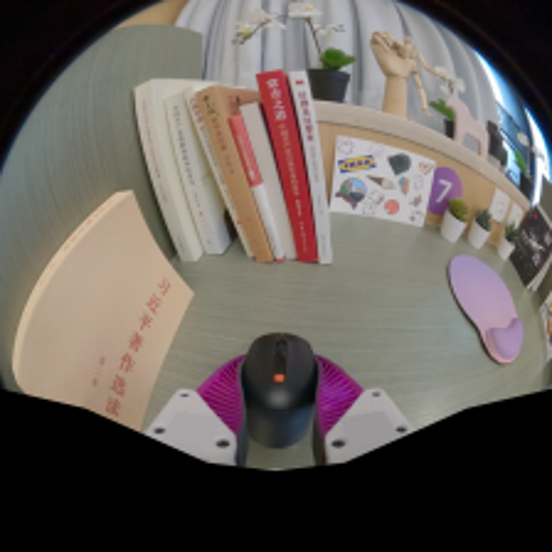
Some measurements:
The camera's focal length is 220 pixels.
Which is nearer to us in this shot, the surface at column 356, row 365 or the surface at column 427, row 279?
The surface at column 356, row 365
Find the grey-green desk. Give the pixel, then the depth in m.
column 370, row 309, 0.24 m
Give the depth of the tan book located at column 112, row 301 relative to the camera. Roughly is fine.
0.15 m
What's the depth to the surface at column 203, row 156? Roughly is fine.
0.21 m
